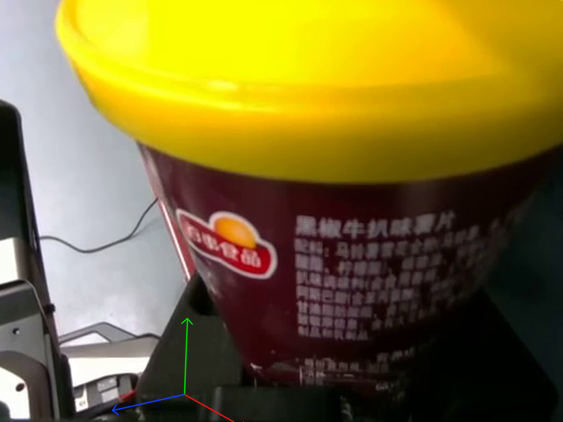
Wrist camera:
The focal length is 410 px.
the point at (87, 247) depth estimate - 1.31 metres
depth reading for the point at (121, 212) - 1.35 metres
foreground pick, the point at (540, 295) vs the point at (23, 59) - The point at (540, 295)
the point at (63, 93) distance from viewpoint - 1.55 metres
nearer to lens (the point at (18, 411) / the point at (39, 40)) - The point at (18, 411)
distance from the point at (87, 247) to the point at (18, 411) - 1.02 metres
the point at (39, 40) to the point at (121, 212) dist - 0.89 metres
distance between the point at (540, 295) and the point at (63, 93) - 1.68 metres
